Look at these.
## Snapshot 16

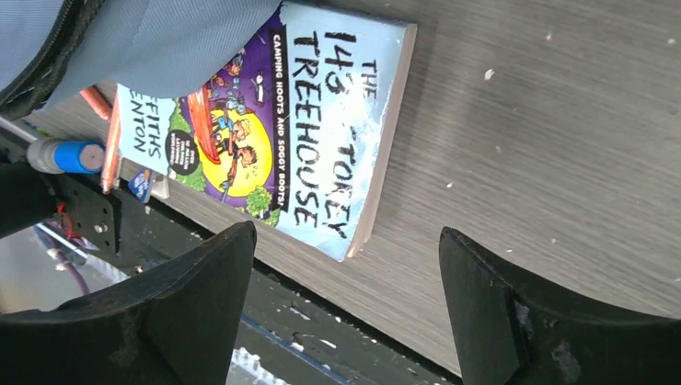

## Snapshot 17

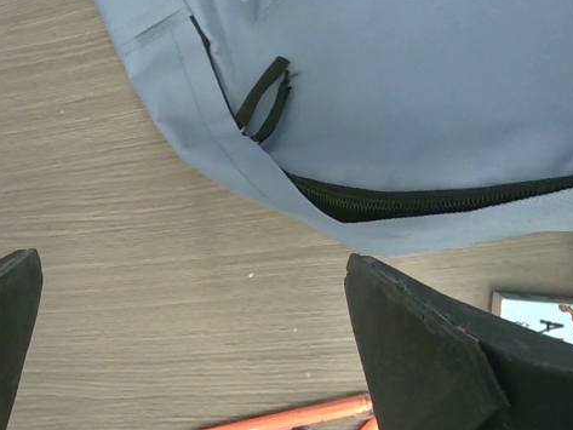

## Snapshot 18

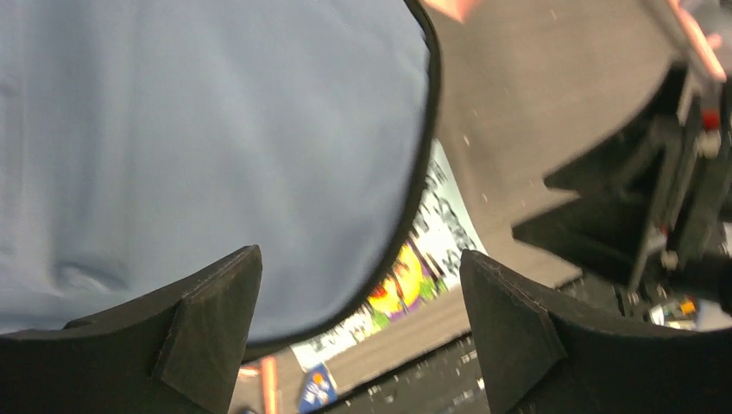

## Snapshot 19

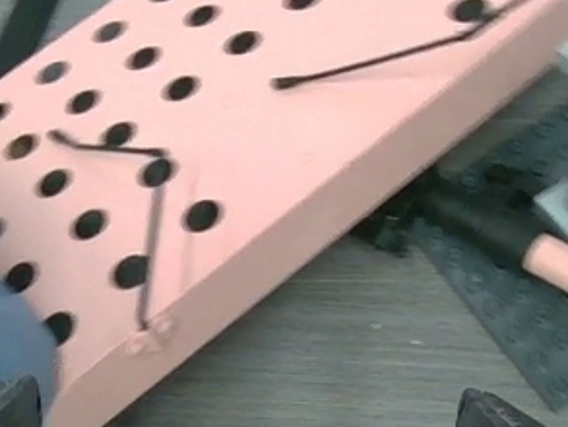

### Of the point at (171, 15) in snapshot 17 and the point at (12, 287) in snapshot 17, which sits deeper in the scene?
point at (171, 15) in snapshot 17

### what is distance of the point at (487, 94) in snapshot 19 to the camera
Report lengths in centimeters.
38.2

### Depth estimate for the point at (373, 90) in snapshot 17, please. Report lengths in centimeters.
33.1

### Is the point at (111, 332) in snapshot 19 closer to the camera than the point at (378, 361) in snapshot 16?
No

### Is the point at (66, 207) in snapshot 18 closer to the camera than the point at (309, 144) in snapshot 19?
Yes

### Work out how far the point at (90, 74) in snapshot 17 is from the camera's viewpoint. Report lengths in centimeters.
35.6

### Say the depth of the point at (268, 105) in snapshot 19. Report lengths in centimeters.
43.6

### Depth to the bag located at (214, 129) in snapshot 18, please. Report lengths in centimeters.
24.6

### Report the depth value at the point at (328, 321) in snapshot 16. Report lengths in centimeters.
30.8

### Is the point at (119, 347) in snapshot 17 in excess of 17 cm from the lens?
Yes

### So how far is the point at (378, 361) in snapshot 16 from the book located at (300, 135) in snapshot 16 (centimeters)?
18.4

